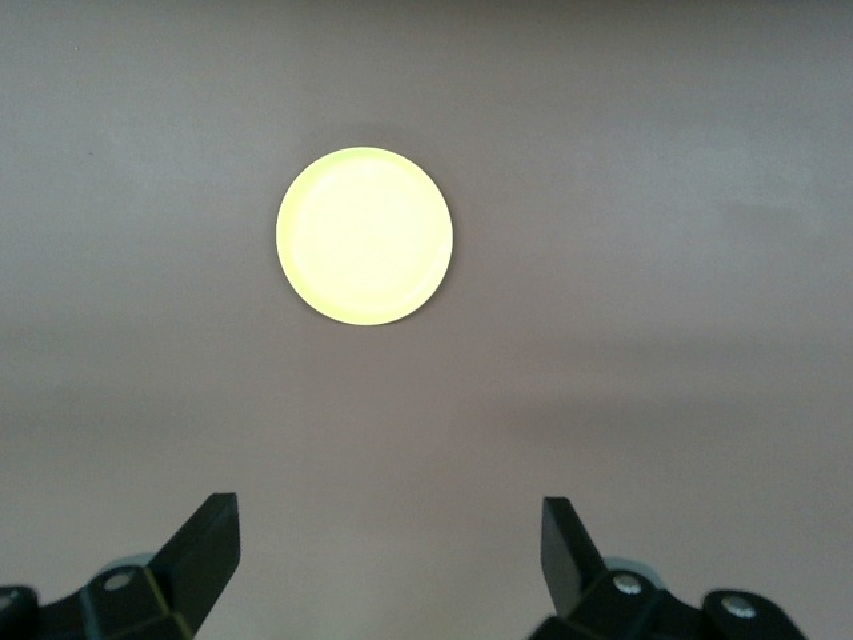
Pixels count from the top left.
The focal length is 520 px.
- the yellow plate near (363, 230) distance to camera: 555 millimetres.
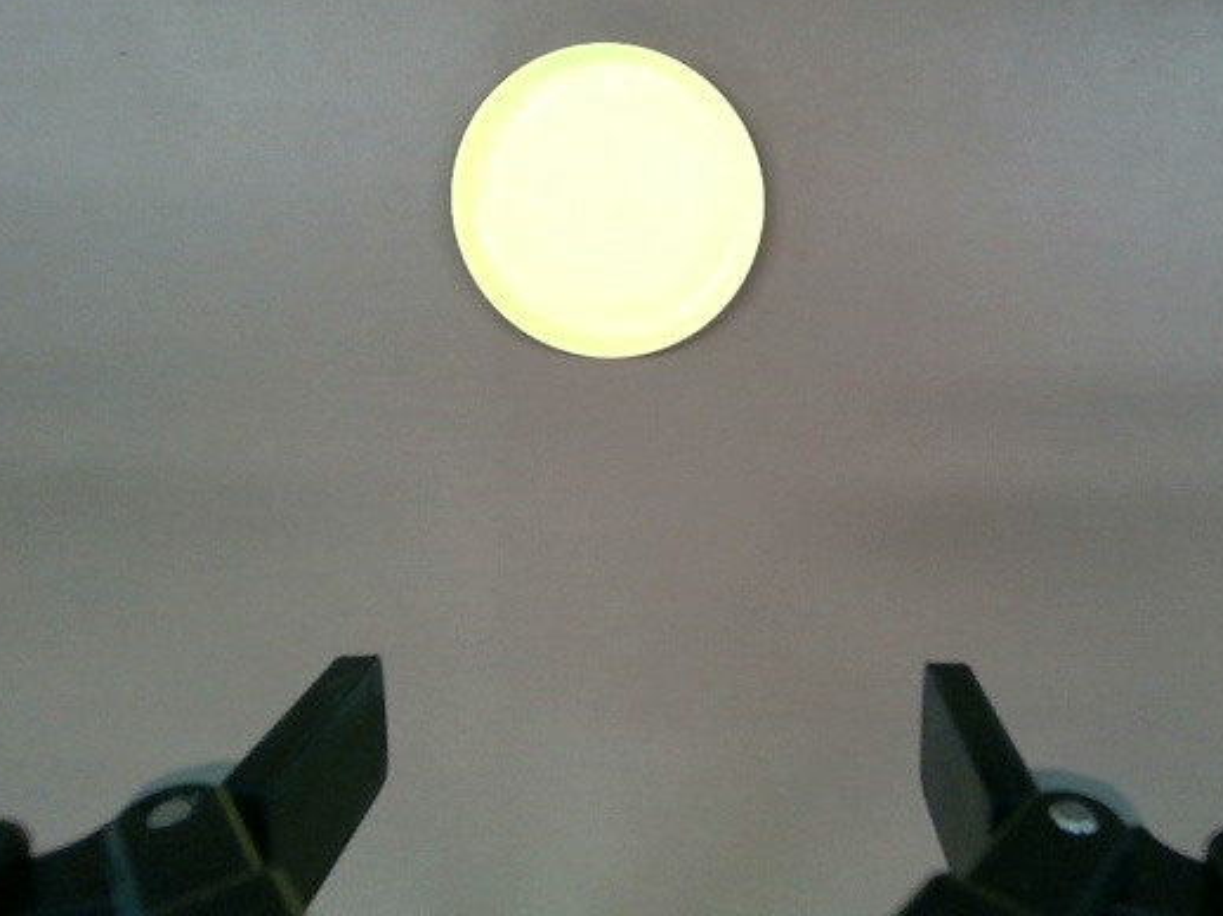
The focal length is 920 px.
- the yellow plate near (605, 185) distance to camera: 555 millimetres.
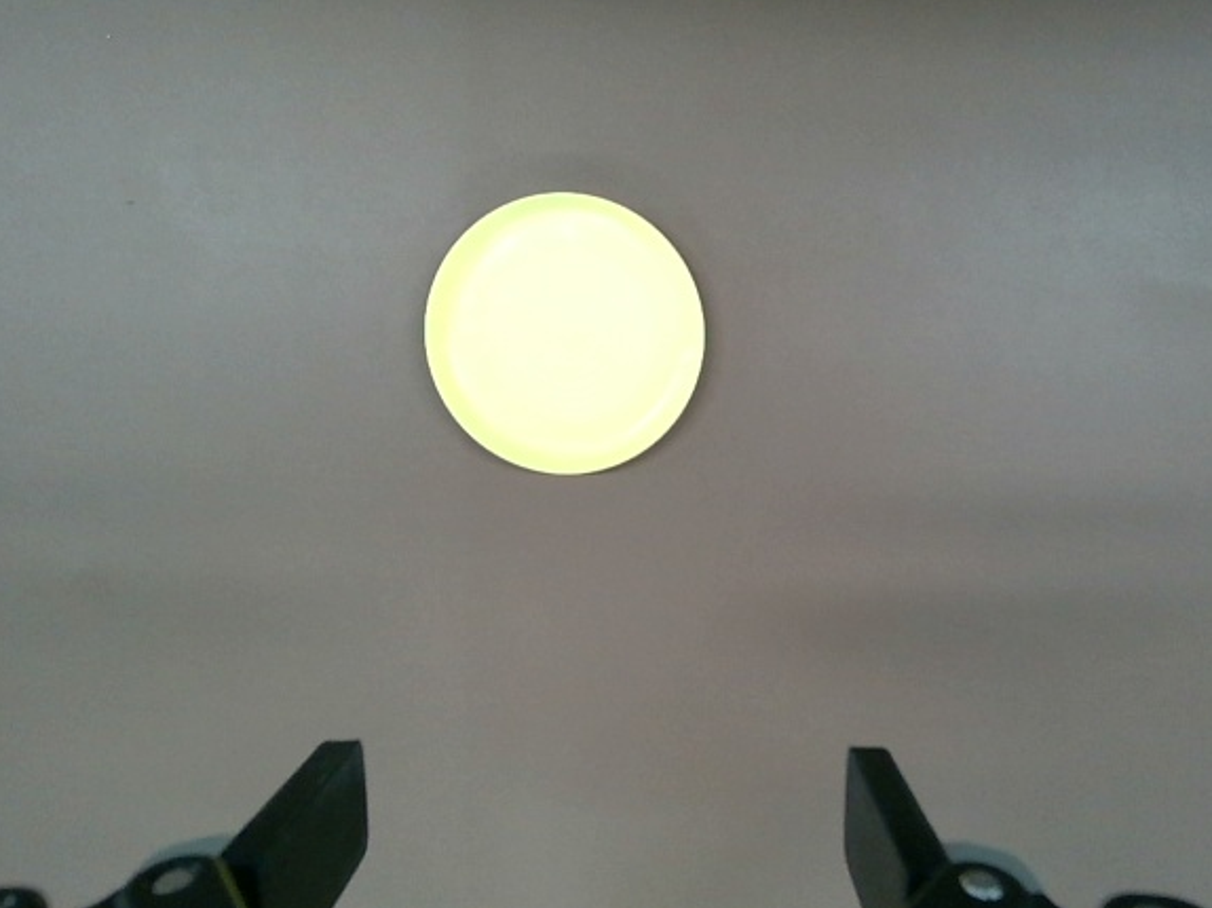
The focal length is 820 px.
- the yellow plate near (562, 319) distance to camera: 554 millimetres.
